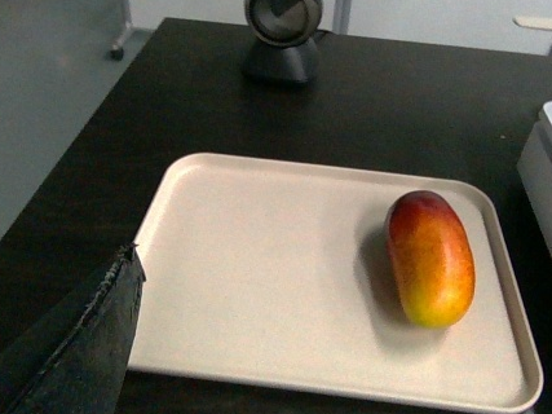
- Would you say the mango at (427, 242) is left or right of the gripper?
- Right
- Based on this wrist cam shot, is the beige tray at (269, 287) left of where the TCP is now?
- Yes
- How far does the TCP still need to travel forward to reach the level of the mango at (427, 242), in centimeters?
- 21.4 cm
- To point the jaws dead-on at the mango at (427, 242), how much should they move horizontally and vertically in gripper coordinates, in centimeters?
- 8.3 cm right, 18.5 cm down
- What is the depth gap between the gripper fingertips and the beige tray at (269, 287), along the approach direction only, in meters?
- 0.217 m
